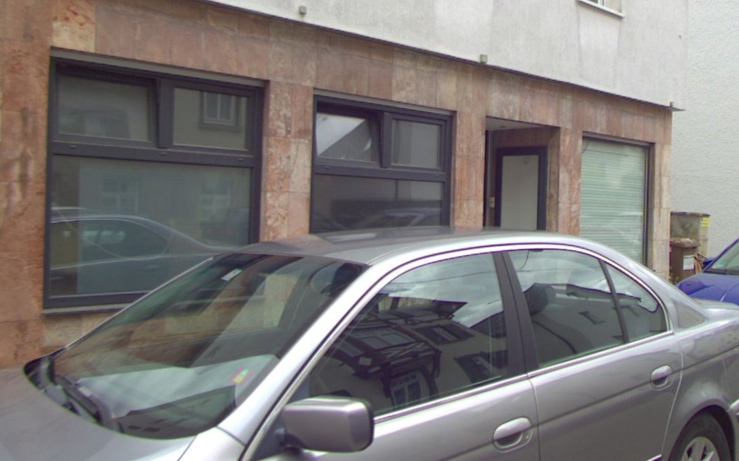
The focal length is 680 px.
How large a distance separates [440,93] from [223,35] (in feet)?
7.79

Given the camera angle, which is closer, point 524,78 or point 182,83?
point 182,83

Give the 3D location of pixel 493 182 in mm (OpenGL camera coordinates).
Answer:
(1644, 613, -8835)

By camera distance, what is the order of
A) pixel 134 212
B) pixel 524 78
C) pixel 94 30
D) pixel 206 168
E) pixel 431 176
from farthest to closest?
pixel 524 78 > pixel 431 176 > pixel 206 168 > pixel 134 212 > pixel 94 30

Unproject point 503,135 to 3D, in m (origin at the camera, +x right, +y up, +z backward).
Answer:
(1.75, 1.20, -8.74)

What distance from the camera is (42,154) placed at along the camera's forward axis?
4.69 meters

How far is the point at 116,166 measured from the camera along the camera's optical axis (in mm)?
5149

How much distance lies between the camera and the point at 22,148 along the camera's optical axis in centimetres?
462

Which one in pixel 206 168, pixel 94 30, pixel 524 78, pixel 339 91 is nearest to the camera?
pixel 94 30

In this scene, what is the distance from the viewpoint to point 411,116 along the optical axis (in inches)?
265

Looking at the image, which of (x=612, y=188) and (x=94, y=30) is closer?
(x=94, y=30)

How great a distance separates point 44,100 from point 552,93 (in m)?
5.49

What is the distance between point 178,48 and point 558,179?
15.7ft

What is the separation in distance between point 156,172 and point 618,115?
612 cm

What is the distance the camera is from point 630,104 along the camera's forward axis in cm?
892

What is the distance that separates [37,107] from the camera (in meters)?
4.68

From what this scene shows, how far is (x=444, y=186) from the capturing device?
709 centimetres

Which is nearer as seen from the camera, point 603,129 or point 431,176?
point 431,176

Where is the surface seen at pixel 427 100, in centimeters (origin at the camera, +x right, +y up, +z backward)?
(58, 125, -673)

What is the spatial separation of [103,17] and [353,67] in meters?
2.18

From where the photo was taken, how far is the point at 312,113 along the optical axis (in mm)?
6007

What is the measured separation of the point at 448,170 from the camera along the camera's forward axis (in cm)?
708

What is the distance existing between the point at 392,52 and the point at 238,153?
1.83m
